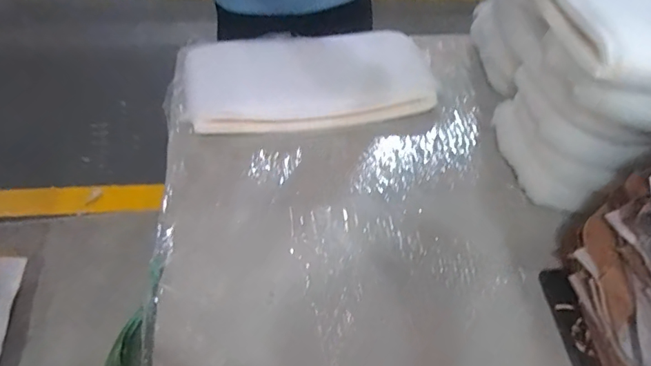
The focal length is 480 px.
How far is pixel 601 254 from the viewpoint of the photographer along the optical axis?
0.618m

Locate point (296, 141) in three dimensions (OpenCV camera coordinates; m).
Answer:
(-0.054, -0.076, 0.877)

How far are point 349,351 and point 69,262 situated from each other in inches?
47.24

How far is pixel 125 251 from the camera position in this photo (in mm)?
1573

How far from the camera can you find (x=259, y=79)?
2.855 ft

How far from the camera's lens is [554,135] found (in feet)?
2.490

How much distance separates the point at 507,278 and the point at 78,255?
134.6cm

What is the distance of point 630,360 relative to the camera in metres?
0.579

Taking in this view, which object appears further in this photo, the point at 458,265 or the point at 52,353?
the point at 52,353

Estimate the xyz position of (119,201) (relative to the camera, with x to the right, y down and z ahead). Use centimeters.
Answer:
(-72.1, 6.4, 167.9)

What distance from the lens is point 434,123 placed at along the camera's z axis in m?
0.936

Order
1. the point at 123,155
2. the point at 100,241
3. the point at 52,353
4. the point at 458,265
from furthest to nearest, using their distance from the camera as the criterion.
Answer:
1. the point at 123,155
2. the point at 100,241
3. the point at 52,353
4. the point at 458,265

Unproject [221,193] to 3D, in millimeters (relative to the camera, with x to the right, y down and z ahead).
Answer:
(-173, 18, 802)

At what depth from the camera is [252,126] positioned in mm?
870

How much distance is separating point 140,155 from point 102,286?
69.9cm

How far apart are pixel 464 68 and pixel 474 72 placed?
22mm

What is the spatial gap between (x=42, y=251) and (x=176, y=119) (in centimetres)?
94.4

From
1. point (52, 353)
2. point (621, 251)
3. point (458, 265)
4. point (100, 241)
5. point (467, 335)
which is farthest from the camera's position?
point (100, 241)

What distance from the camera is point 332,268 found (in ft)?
2.416

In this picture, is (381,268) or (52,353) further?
(52,353)

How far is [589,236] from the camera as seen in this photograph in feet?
2.091

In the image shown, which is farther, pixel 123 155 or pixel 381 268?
pixel 123 155

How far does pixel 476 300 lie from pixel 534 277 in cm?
10.5
